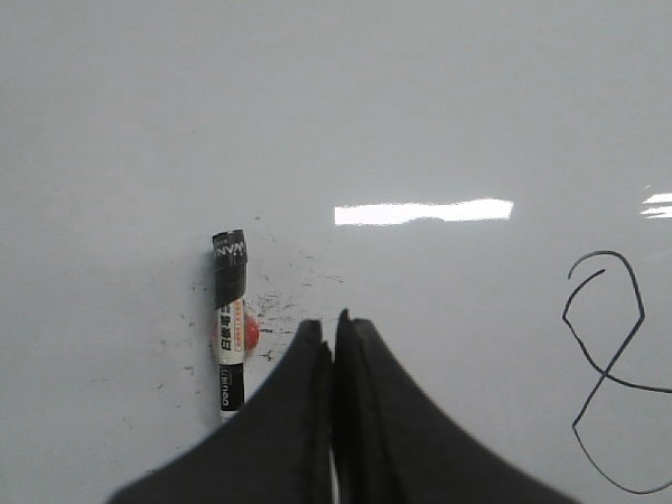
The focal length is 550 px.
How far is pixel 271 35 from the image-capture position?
362mm

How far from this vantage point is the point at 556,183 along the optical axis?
14.87 inches

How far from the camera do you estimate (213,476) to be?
61mm

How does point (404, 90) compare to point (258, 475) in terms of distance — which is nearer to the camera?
point (258, 475)

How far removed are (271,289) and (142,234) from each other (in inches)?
3.56

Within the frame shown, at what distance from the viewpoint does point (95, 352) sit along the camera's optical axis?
0.359 m

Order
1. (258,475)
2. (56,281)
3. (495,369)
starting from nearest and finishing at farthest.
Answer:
(258,475) → (56,281) → (495,369)

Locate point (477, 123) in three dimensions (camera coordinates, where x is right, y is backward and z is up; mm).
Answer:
(97, -373, 88)

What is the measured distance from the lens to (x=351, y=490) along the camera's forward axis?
0.083 meters

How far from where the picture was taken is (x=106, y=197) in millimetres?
356

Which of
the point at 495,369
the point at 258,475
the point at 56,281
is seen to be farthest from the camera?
the point at 495,369

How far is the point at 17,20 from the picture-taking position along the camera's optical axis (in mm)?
349

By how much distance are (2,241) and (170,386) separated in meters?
0.141

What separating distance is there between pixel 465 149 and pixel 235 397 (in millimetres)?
220

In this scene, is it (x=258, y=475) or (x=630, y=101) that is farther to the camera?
(x=630, y=101)

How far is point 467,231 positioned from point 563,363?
113 millimetres

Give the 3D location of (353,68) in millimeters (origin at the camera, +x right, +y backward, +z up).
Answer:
(12, -366, 123)

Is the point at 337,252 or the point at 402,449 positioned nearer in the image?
the point at 402,449

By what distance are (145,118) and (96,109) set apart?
0.100 ft

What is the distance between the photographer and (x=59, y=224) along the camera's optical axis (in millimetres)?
354

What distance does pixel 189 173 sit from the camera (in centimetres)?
35.9

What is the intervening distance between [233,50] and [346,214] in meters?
0.131

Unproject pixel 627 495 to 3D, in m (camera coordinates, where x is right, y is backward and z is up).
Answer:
(0.202, -0.387, -0.168)
